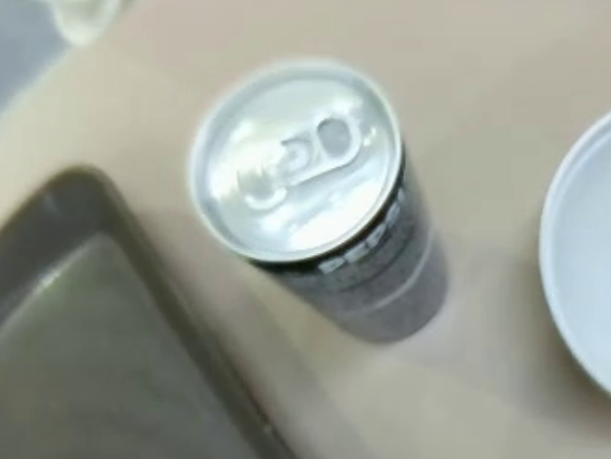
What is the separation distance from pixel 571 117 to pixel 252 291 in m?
0.151

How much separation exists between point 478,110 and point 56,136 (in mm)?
194

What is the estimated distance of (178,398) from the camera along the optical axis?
257 millimetres

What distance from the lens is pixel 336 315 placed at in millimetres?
218

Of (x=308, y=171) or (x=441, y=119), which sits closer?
(x=308, y=171)

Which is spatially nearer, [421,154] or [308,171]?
[308,171]

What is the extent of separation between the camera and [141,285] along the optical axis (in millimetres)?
274

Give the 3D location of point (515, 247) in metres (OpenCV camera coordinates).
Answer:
(0.082, 0.006, 0.253)

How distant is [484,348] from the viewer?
9.57 inches

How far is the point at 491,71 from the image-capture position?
27.8 cm

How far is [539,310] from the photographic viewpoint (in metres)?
0.244

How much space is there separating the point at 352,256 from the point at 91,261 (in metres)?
0.154

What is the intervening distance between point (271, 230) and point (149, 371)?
0.126m

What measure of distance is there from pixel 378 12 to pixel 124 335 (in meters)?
0.180

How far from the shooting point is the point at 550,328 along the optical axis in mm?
241

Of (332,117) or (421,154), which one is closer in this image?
(332,117)

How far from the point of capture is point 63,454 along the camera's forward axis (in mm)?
258

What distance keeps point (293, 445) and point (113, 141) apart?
0.158 metres

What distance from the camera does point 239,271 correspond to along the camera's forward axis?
26.9 cm

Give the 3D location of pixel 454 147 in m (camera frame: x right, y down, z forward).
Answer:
(0.060, -0.035, 0.270)

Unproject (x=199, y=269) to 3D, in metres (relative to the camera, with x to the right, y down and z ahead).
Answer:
(-0.044, 0.016, 0.272)
